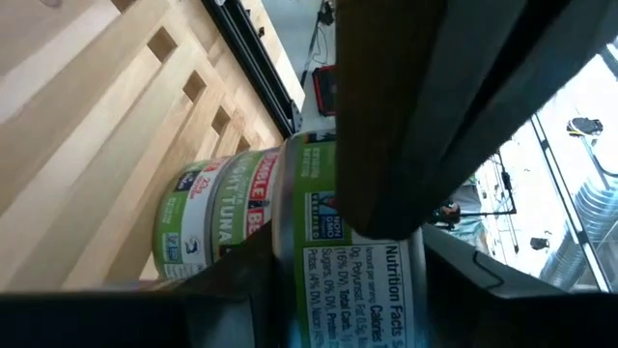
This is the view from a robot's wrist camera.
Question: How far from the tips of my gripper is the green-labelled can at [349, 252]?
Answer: Approx. 3.5 cm

